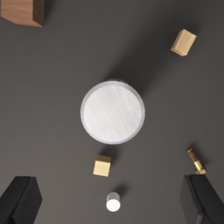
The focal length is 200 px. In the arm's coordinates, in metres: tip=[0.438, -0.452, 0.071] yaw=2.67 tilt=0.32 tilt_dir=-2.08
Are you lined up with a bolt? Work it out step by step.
Bolt: at (196, 162)
Where the gripper would land: (113, 136)
Error right in the picture ≈ 0.133 m
Error up in the picture ≈ -0.082 m
Picture right, in the arm's axes = (cos(yaw), sin(yaw)) = (cos(2.67), sin(2.67)) = (-0.891, 0.454)
Picture up, in the arm's axes = (-sin(yaw), cos(yaw)) = (-0.454, -0.891)
Move = error right × picture right + error up × picture up = 0.133 × (-0.891, 0.454) + (-0.082) × (-0.454, -0.891) = (-0.081, 0.133) m
Target = tip + move = (0.438, -0.452) + (-0.081, 0.133) = (0.357, -0.319) m
Length of the move = √((-0.081)² + 0.133²) = 0.156 m
Lined up (within 0.02 m)? 0.156 ≥ 0.02, so no
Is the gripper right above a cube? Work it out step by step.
Cube: at (102, 165)
Where the gripper would land: (113, 136)
Error right in the picture ≈ -0.020 m
Error up in the picture ≈ -0.079 m
Picture right, in the arm's axes = (cos(yaw), sin(yaw)) = (cos(2.67), sin(2.67)) = (-0.891, 0.454)
Picture up, in the arm's axes = (-sin(yaw), cos(yaw)) = (-0.454, -0.891)
Move = error right × picture right + error up × picture up = -0.020 × (-0.891, 0.454) + (-0.079) × (-0.454, -0.891) = (0.054, 0.061) m
Target = tip + move = (0.438, -0.452) + (0.054, 0.061) = (0.492, -0.391) m
Length of the move = √(0.054² + 0.061²) = 0.081 m
Lined up (within 0.02 m)? 0.081 ≥ 0.02, so no
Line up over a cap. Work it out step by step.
Cap: at (113, 201)
Where the gripper would land: (113, 136)
Error right in the picture ≈ -0.005 m
Error up in the picture ≈ -0.145 m
Picture right, in the arm's axes = (cos(yaw), sin(yaw)) = (cos(2.67), sin(2.67)) = (-0.891, 0.454)
Picture up, in the arm's axes = (-sin(yaw), cos(yaw)) = (-0.454, -0.891)
Move = error right × picture right + error up × picture up = -0.005 × (-0.891, 0.454) + (-0.145) × (-0.454, -0.891) = (0.070, 0.127) m
Target = tip + move = (0.438, -0.452) + (0.070, 0.127) = (0.508, -0.325) m
Length of the move = √(0.070² + 0.127²) = 0.145 m
Lined up to begin with (within 0.02 m)? 0.145 ≥ 0.02, so no
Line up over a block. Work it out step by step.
Block: at (183, 42)
Where the gripper would land: (113, 136)
Error right in the picture ≈ 0.099 m
Error up in the picture ≈ 0.105 m
Picture right, in the arm's axes = (cos(yaw), sin(yaw)) = (cos(2.67), sin(2.67)) = (-0.891, 0.454)
Picture up, in the arm's axes = (-sin(yaw), cos(yaw)) = (-0.454, -0.891)
Move = error right × picture right + error up × picture up = 0.099 × (-0.891, 0.454) + 0.105 × (-0.454, -0.891) = (-0.136, -0.049) m
Target = tip + move = (0.438, -0.452) + (-0.136, -0.049) = (0.302, -0.501) m
Length of the move = √((-0.136)² + (-0.049)²) = 0.145 m
Lined up to begin with (within 0.02 m)? 0.145 ≥ 0.02, so no
